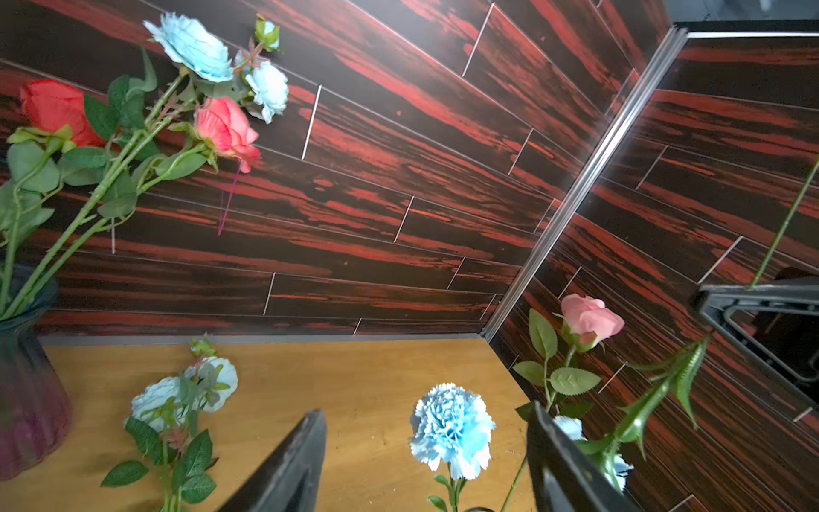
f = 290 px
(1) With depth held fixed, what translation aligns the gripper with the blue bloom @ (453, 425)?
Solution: Jog 26 millimetres to the right and 118 millimetres down.
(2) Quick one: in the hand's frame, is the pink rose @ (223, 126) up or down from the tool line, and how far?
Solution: Estimate: 68 millimetres up.
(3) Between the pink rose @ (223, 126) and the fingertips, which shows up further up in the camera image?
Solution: In the camera image, the pink rose @ (223, 126) appears further up.
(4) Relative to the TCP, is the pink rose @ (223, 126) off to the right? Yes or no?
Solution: no
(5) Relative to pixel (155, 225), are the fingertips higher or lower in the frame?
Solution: The fingertips are lower in the frame.
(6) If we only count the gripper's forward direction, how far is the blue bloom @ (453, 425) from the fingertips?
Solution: 80 millimetres ahead.
